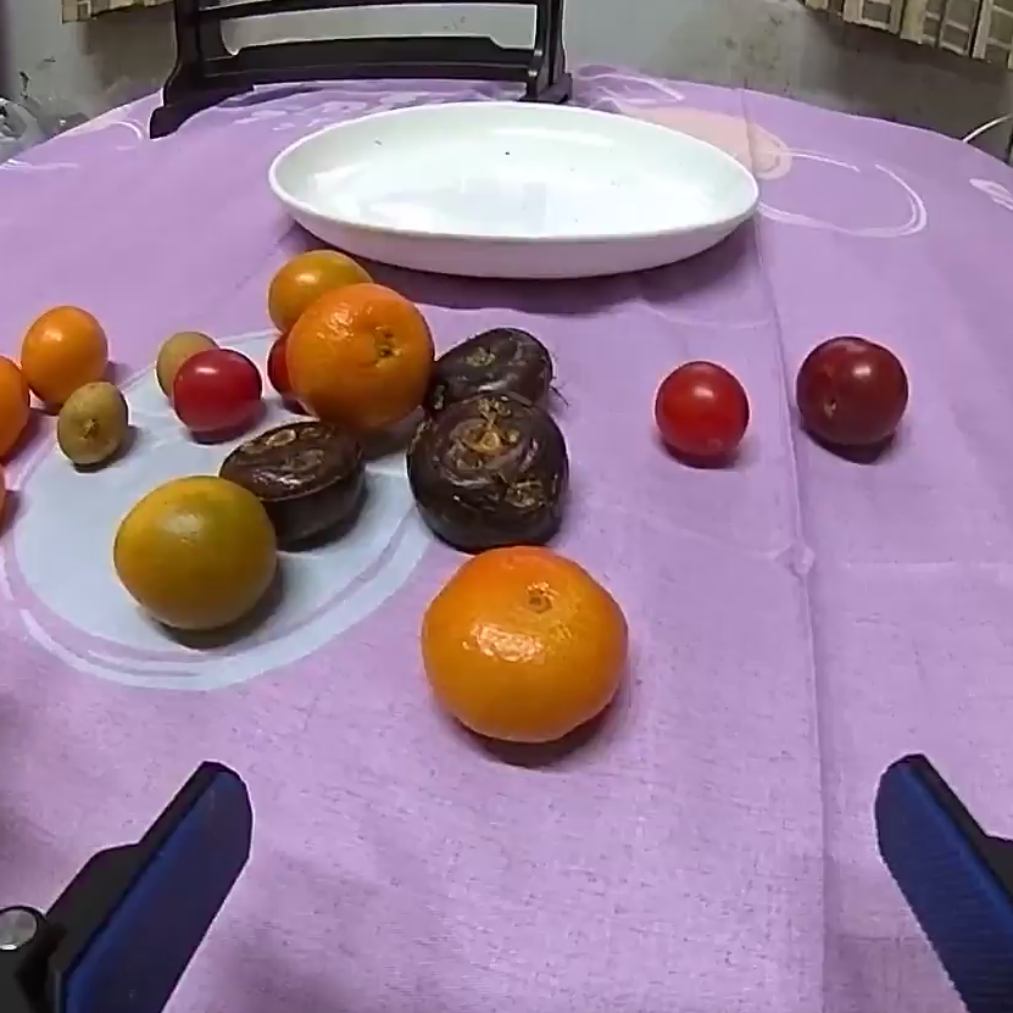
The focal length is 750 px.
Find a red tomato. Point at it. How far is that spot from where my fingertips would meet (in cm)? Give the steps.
Where the fingertips would meet: at (575, 760), depth ≈ 12.9 cm
Red tomato: at (702, 402), depth ≈ 22.6 cm
Forward = object depth - fingertip depth = 22.6 - 12.9 = 9.7 cm
Right of the fingertips ≈ 4.0 cm
Down from the fingertips ≈ -8.3 cm
Total distance = sqrt(forward^2 + right^2 + down^2) = sqrt(9.7^2 + 4.0^2 + (-8.3)^2) = 13.4 cm
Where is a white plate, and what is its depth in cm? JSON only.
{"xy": [439, 188], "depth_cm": 39.1}
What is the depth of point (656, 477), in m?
0.23
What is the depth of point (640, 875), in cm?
14.1
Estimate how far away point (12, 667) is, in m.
0.16
